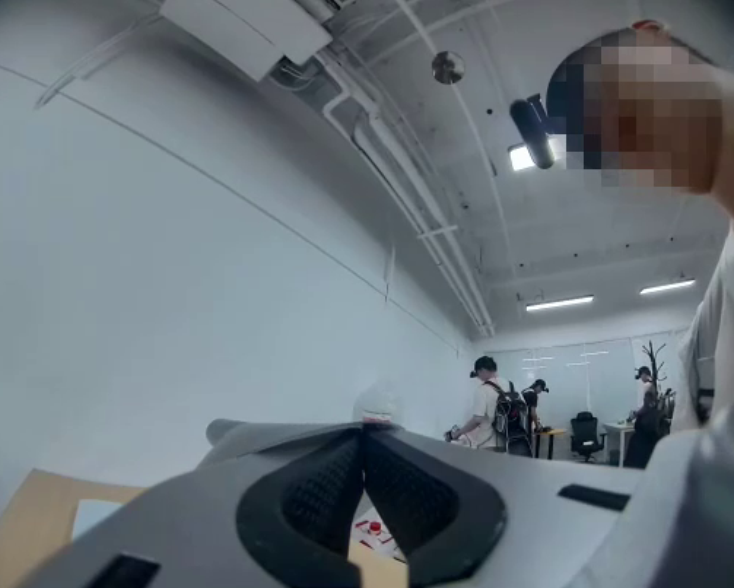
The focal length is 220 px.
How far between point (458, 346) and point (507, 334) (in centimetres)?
159.7

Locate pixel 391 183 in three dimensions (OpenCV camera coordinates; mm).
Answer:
(195, -861, 1631)

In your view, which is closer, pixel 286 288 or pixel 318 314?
pixel 286 288

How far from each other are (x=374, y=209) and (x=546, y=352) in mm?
4640

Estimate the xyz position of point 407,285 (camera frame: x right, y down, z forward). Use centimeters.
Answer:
(47.1, -10.3, 253.4)

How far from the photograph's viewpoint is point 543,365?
3863 mm

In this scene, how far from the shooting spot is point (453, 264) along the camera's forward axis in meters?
2.605

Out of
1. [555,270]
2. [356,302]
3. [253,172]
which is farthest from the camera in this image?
[555,270]

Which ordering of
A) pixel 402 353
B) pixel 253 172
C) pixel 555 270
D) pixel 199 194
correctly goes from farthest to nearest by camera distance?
pixel 555 270, pixel 402 353, pixel 253 172, pixel 199 194

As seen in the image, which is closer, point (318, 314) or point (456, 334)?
point (318, 314)

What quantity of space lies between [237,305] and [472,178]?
2.986 meters

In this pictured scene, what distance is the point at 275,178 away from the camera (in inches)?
49.57

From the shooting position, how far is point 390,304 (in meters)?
2.123

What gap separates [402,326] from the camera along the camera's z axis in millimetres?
2248

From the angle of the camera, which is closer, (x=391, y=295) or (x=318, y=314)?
(x=318, y=314)

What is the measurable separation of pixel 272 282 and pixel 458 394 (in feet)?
12.794

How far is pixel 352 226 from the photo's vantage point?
1849mm

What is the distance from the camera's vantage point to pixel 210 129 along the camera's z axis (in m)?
0.922

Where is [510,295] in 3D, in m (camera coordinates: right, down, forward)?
(3.257, -0.013, 4.586)

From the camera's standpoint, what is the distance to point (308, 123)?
5.343 feet

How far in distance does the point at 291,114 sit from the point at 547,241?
13.446 ft

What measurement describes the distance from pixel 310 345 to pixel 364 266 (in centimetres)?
88.4

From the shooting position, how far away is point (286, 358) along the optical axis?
110.0 centimetres
